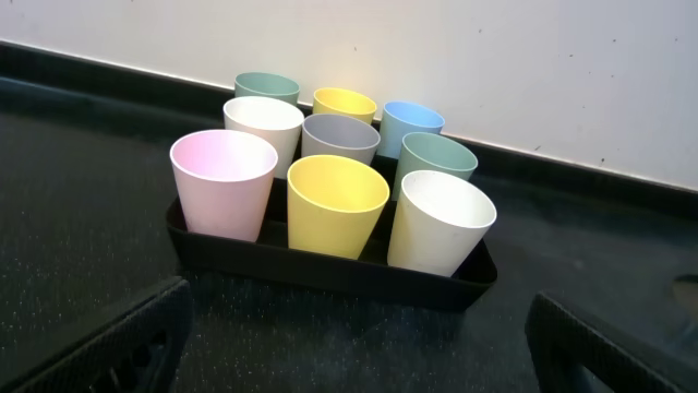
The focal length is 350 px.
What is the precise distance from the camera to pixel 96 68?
0.46 meters

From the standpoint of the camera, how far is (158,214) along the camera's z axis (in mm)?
324

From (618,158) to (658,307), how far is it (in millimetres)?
238

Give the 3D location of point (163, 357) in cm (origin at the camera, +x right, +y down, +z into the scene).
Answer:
(-4.7, 4.2, 9.3)

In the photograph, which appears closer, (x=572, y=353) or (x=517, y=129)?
(x=572, y=353)

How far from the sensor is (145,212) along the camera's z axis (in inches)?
12.73

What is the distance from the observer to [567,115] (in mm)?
476

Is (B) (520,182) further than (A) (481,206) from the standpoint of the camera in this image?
Yes

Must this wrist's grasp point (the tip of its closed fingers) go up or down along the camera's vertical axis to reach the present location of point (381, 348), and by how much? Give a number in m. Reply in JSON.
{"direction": "down", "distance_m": 0.073}

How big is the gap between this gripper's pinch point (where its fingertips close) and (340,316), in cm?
18.3

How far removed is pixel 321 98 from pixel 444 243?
0.767 feet

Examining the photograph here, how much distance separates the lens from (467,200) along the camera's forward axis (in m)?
0.30

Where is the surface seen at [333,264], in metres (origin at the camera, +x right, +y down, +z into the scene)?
(-0.006, 0.050, 0.262)

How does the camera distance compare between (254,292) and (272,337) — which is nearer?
(272,337)

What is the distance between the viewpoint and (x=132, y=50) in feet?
1.51

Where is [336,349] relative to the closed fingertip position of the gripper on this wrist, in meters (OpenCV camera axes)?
(-0.004, 0.070, 0.149)

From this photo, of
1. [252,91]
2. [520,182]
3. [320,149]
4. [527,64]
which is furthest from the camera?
[520,182]

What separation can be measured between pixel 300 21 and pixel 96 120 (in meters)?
0.28

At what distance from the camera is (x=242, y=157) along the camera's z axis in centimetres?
28.6

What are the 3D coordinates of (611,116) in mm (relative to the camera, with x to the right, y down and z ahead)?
(366, -110, 474)

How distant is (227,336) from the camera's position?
23.8 centimetres

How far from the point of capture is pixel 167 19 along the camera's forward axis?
436 millimetres

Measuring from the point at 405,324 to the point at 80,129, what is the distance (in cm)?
42.5

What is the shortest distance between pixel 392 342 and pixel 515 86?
1.221 ft

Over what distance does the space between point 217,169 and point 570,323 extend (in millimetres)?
260

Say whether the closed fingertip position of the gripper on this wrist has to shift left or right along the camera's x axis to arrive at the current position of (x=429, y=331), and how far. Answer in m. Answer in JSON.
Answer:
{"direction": "right", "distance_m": 0.068}

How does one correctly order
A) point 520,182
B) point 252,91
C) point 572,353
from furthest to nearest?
point 520,182
point 252,91
point 572,353
